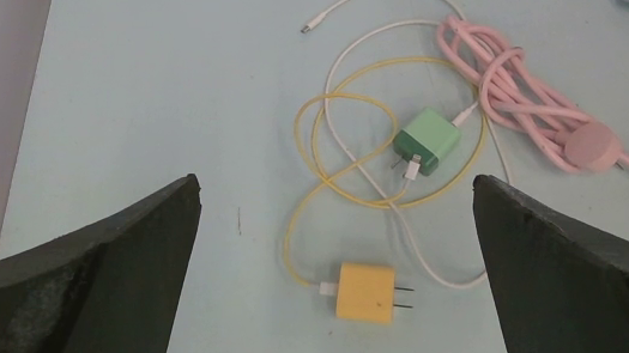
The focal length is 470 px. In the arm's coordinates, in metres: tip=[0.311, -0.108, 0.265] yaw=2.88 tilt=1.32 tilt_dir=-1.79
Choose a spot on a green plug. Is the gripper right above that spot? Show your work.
Green plug: pixel (428, 138)
Going straight down, the gripper lands at: (385, 278)
Offset right in the picture ≈ 0.041 m
Offset up in the picture ≈ 0.111 m
Picture right, in the arm's axes = (cos(yaw), sin(yaw)) = (cos(2.88), sin(2.88)) = (-0.966, 0.259)
Picture up, in the arm's axes = (-sin(yaw), cos(yaw)) = (-0.259, -0.966)
Move = offset right × picture right + offset up × picture up = 0.041 × (-0.966, 0.259) + 0.111 × (-0.259, -0.966) = (-0.068, -0.097) m
Target = tip + move = (0.311, -0.108) + (-0.068, -0.097) = (0.243, -0.205) m
Distance to move = √((-0.068)² + (-0.097)²) = 0.118 m
Lined up (within 0.02 m)? 0.118 ≥ 0.02, so no
